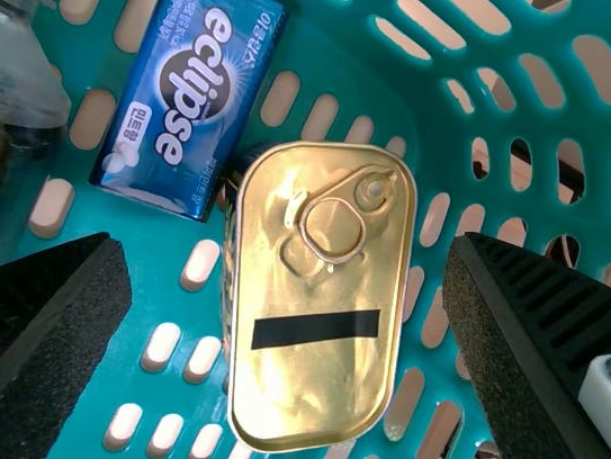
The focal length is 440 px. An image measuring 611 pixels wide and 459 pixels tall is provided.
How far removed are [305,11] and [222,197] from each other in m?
0.072

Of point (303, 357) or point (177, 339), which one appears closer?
point (303, 357)

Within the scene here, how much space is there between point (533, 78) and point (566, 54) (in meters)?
0.020

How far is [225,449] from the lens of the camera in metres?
0.199

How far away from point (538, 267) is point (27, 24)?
0.436 ft

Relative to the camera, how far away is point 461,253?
10.7cm

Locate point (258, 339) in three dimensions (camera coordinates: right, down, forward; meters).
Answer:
(-0.014, 0.033, 0.136)

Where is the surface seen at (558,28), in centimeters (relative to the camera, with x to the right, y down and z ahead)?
(6.1, -4.8, 10.1)

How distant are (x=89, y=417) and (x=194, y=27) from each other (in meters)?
0.151

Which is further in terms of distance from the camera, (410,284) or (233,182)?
(410,284)

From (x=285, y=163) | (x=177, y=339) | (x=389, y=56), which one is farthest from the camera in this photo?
(x=177, y=339)

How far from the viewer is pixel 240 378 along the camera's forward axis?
5.39 inches

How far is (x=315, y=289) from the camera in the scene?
0.451 feet

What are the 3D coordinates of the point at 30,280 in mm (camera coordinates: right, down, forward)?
(-59, 11, 96)

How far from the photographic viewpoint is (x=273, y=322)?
13.6 centimetres

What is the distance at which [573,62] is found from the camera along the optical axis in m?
0.106

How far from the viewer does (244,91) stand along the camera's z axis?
0.136 m

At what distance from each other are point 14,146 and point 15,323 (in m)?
0.041

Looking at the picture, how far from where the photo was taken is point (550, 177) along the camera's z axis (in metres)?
0.130

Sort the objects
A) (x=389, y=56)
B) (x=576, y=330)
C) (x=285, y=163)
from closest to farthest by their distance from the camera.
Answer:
(x=576, y=330)
(x=285, y=163)
(x=389, y=56)

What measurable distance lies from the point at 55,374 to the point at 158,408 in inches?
4.29

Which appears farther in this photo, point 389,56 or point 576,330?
point 389,56

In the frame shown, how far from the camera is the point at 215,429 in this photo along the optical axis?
0.194m
